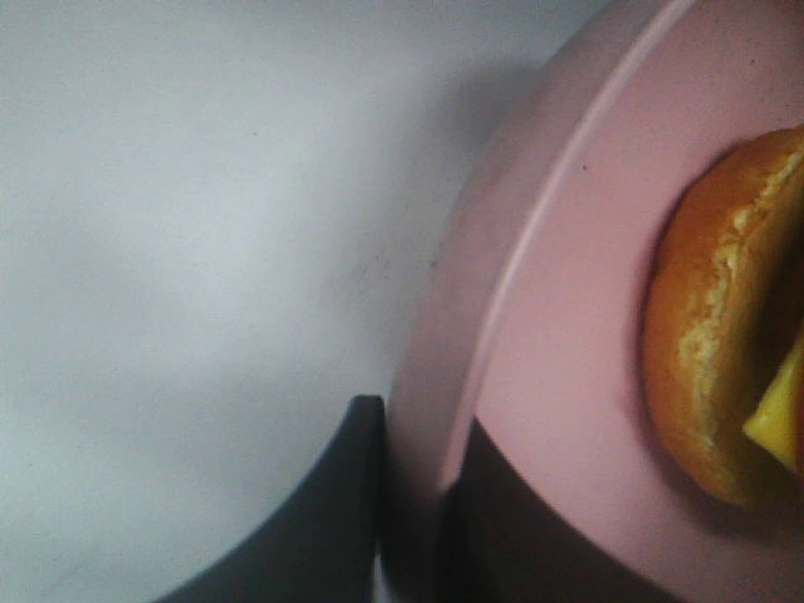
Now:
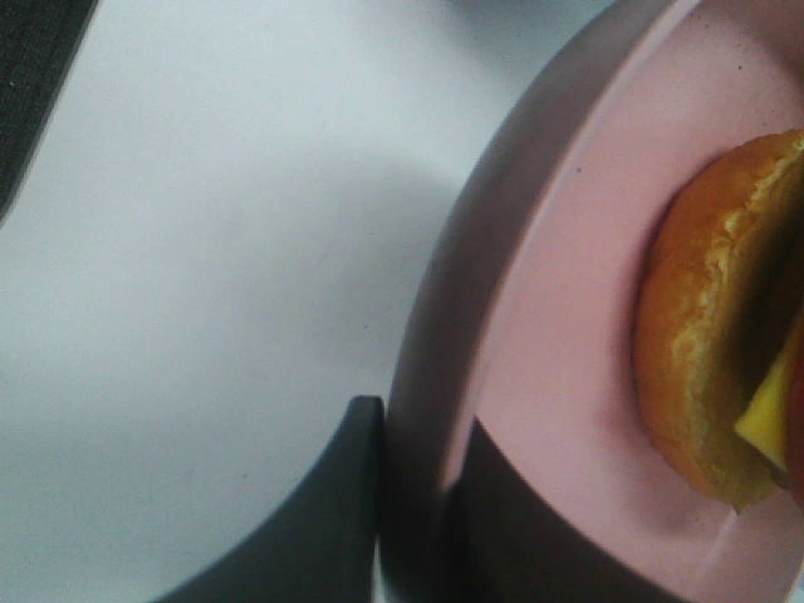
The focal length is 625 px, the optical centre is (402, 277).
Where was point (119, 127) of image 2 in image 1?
out of view
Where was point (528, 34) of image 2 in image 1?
[18, 73]
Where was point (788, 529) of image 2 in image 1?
out of view
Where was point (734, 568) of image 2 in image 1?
out of view
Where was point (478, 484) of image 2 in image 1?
on the gripper
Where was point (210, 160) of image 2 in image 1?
out of view
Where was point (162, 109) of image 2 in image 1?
out of view
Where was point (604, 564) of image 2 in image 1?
on the gripper
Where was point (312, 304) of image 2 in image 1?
out of view
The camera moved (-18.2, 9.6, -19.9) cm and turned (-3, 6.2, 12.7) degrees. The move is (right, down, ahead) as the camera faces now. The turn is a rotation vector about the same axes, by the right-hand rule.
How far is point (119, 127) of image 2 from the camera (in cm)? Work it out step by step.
Match in image 1: out of view, so can't triangulate
Depth by eye ≈ 21.9 cm
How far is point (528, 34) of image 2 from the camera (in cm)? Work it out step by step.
Match in image 1: (18, 73)
Lens distortion: small
With the camera's turn undone = (18, 73) rotated by (3, -6.2, -12.7) degrees = (-133, 125)
Parallax in x = -133 - 528 = -661 px
Pixels from centre = -133 - 402 = -535 px
Depth = (focal length · move right - pixels from centre · move ahead) / parallax = (625 · (-18.2) - (-535) · (-19.9)) / (-661) = (-11375 - 10646.5) / (-661) = -22021.5 / (-661) = 33.3 cm
